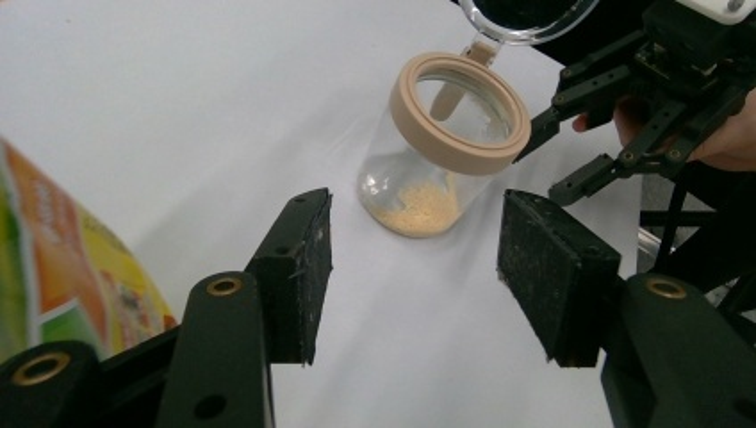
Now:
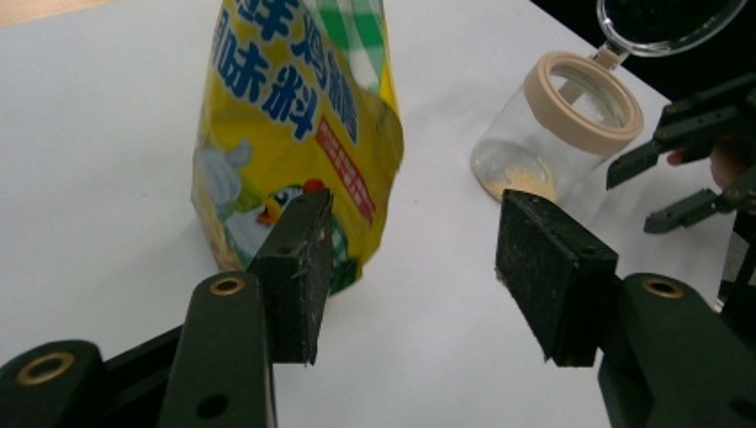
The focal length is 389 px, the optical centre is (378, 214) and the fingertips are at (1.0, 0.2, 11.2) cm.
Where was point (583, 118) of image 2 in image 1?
[462, 138]
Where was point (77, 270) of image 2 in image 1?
out of view
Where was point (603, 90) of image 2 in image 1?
[485, 89]
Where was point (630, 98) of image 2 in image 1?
[513, 99]
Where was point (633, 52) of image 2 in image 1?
[508, 42]
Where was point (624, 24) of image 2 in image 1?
[493, 9]
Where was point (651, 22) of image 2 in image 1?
[521, 5]
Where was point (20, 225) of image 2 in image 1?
out of view
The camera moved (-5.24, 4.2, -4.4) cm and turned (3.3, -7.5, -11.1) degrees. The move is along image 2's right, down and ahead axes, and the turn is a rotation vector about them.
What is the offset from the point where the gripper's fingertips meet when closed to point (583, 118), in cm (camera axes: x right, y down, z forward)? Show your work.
In image 1: (462, 138)
Lens distortion: small
With the camera's turn undone = (462, 138) rotated by (-3.3, 7.5, 11.1) degrees = (527, 181)
Shift in y = 181 - 118 = 63 px
Pixels from centre = 181 - 214 = -33 px
Depth = (focal length × move down - pixels from centre × move ahead) / shift = (389 × 4.2 - (-33) × (-4.4)) / 63 = (1633.8 - 145.2) / 63 = 1488.6 / 63 = 23.6 cm
Right of the camera ≈ 12.7 cm
Down from the camera ≈ -5.8 cm
Offset = (right, down, depth) - fingertips = (12.7, -5.8, 23.6) - (1.0, 0.2, 11.2) = (11.7, -6.0, 12.4) cm
Is that point where the fingertips would close? no
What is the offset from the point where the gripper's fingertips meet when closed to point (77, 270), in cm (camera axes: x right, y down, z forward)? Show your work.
In image 1: out of view, so can't triangulate
Depth ≈ 19.6 cm
Right of the camera ≈ -15.4 cm
Down from the camera ≈ 2.9 cm
Offset = (right, down, depth) - fingertips = (-15.4, 2.9, 19.6) - (1.0, 0.2, 11.2) = (-16.4, 2.7, 8.4) cm
Is that point where the fingertips would close? no
